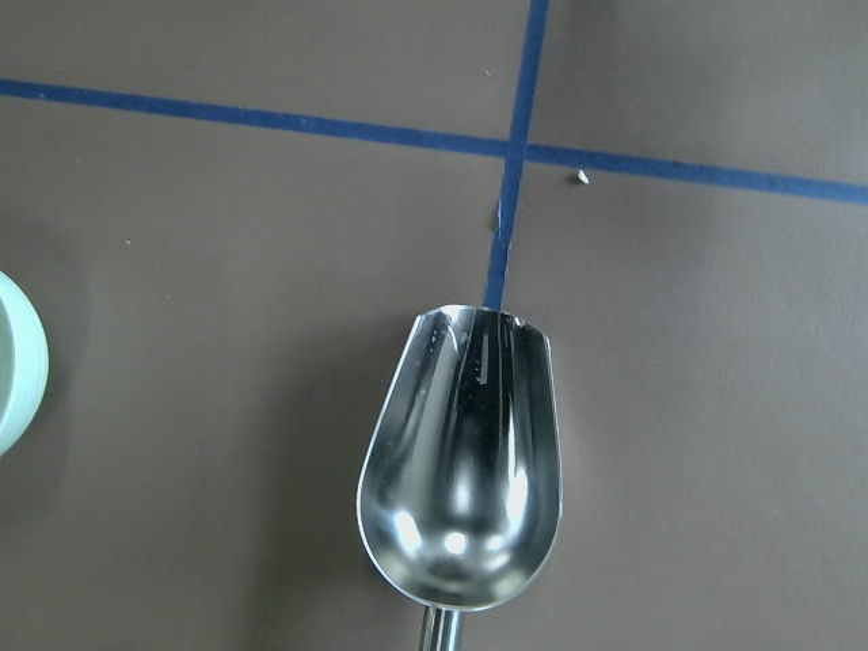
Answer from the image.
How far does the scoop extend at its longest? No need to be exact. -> about 149 mm
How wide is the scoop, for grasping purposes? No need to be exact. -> about 97 mm
